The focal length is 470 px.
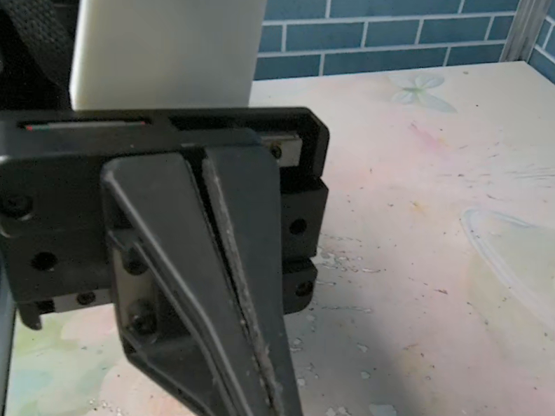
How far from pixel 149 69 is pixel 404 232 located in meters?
0.365

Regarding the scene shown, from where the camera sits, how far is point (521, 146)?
0.587m

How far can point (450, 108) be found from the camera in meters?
0.647

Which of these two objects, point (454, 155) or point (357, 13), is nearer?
point (454, 155)

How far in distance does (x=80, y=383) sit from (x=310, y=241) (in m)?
0.248

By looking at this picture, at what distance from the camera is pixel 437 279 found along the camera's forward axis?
41.3 cm

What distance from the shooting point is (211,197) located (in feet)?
0.391

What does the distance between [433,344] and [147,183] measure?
0.309 m

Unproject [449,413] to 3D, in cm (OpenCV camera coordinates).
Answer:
(12.3, 13.7, 31.4)

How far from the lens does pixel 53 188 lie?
11.4cm

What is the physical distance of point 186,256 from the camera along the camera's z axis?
0.104 meters

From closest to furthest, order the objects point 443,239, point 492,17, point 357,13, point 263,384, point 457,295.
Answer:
point 263,384 < point 457,295 < point 443,239 < point 357,13 < point 492,17

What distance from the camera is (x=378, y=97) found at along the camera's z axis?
2.161 ft

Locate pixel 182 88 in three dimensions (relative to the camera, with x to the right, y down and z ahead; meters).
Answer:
(-0.026, -0.030, 0.141)

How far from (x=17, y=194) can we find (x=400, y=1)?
0.724 m

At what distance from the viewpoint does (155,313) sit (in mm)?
128

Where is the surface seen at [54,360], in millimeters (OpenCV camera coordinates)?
(-160, 105, 338)

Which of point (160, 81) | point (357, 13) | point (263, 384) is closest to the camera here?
point (263, 384)

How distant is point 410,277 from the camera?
414 millimetres

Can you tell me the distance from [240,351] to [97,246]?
52 millimetres

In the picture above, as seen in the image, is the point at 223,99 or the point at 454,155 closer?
the point at 223,99

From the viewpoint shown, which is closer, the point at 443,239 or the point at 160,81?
the point at 160,81

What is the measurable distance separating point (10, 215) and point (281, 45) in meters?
0.654
